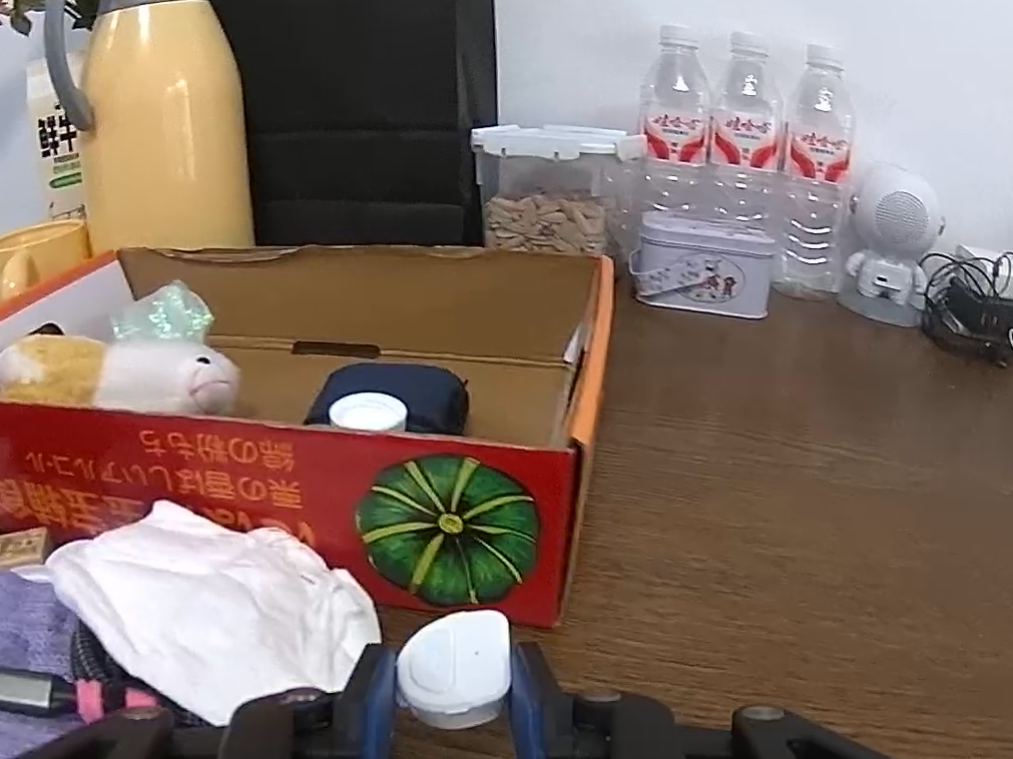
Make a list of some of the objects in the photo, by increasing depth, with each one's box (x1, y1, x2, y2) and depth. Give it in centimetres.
1. white cloth: [47, 501, 381, 725]; 20.5 cm
2. dark blue pouch: [305, 361, 469, 436]; 33.2 cm
3. clear plastic bottle: [785, 44, 855, 183]; 50.9 cm
4. clear plastic food container: [472, 125, 643, 255]; 52.8 cm
5. clear plastic bottle: [710, 31, 784, 169]; 53.1 cm
6. clear plastic bottle: [639, 25, 711, 165]; 54.9 cm

